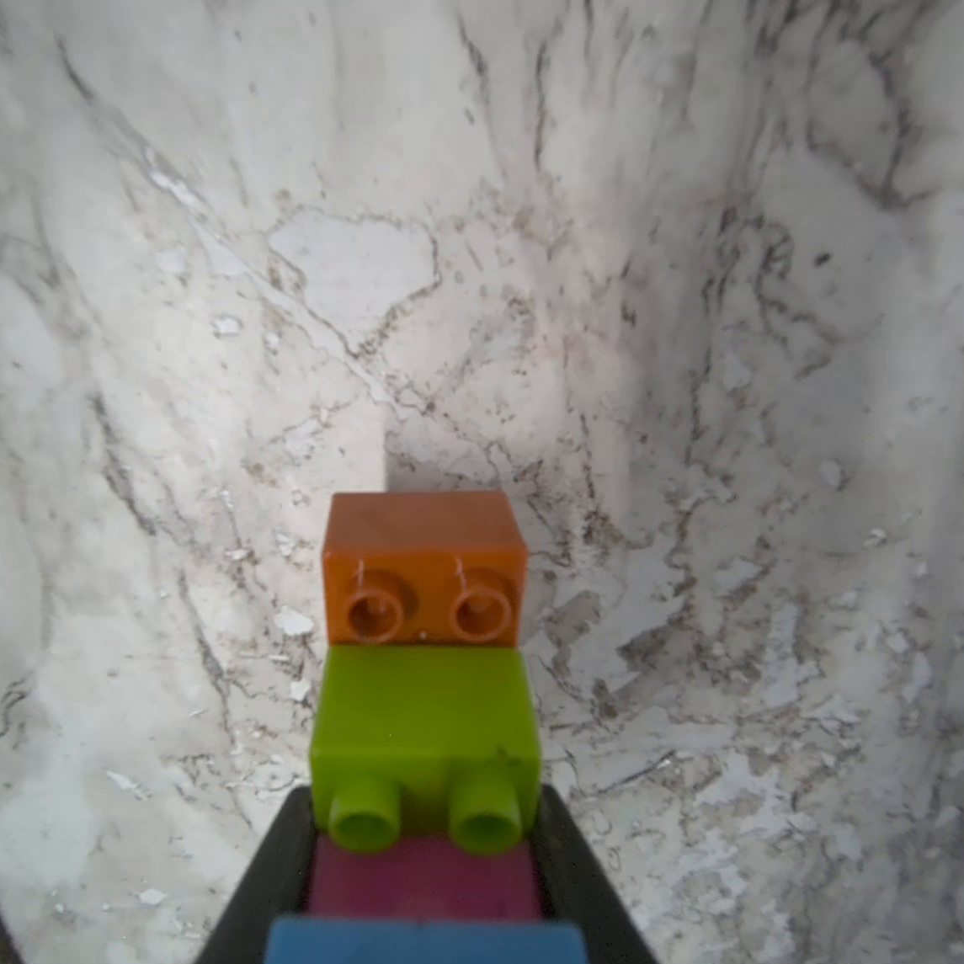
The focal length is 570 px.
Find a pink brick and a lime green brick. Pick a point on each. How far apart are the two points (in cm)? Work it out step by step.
Pink brick: at (423, 880), depth ≈ 7.2 cm
Lime green brick: at (423, 718), depth ≈ 7.6 cm
Offset in the image plane ≈ 1.8 cm
Depth offset = 7.6 - 7.2 = 0.4 cm
Straight-line distance = √(offset in the image plane² + depth offset²) = √(1.8² + 0.4²) = 1.8 cm
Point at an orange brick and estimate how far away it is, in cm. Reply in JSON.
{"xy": [423, 568], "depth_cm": 8.5}
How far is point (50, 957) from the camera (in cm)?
17.8
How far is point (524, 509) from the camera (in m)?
0.127
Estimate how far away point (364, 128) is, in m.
0.100
